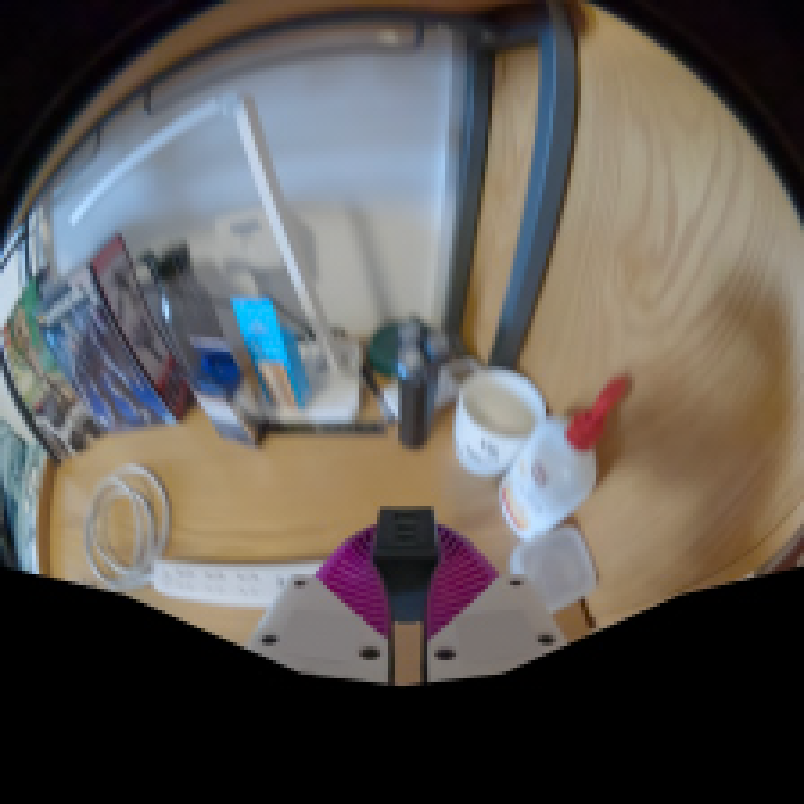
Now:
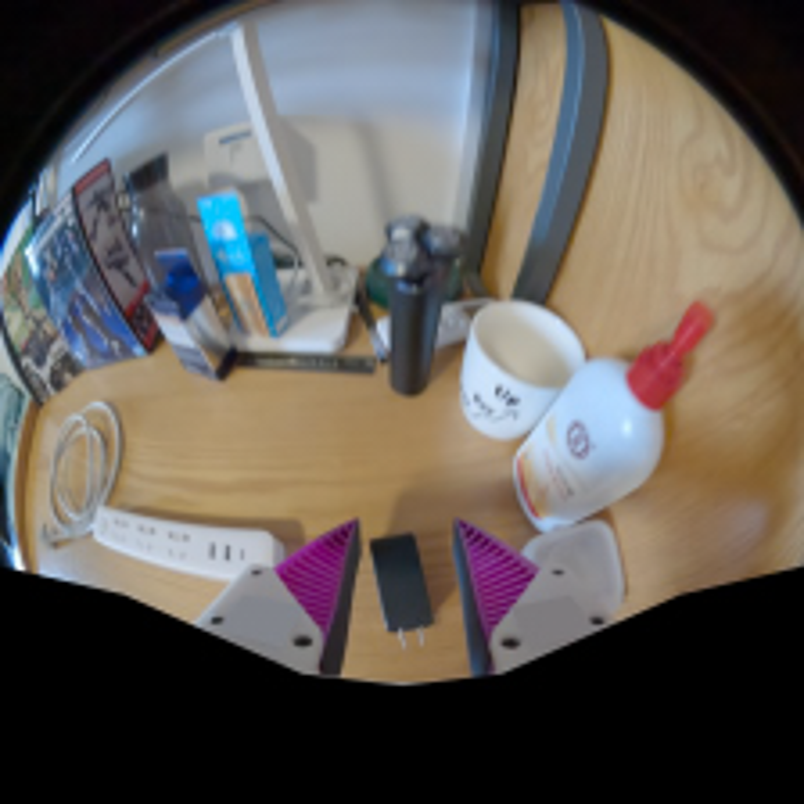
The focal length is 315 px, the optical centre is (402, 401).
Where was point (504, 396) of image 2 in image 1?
[487, 446]
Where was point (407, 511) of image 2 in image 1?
hidden
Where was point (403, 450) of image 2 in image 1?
[416, 492]
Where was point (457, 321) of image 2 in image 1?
[448, 384]
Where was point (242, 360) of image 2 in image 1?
[274, 430]
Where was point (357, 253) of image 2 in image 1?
[355, 323]
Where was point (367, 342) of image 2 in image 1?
[376, 407]
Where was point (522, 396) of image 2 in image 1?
[500, 445]
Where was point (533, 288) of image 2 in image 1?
[504, 355]
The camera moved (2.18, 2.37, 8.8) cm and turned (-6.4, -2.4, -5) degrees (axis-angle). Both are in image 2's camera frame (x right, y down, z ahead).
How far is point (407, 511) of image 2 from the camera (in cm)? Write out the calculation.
In image 1: hidden, so can't triangulate
Depth by eye: about 24.0 cm
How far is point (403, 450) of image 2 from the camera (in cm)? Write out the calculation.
In image 1: (416, 492)
Lens distortion: small
With the camera's turn undone = (416, 492) rotated by (6.4, 2.4, 5) degrees = (422, 457)
Shift in x = 422 - 403 = 19 px
Pixels from centre = 422 - 402 = 20 px
Depth = (focal length * move right - pixels from centre * move ahead) / shift = (315 * 2.18 - 20 * 8.8) / 19 = (686.7 - 176) / 19 = 510.7 / 19 = 26.9 cm
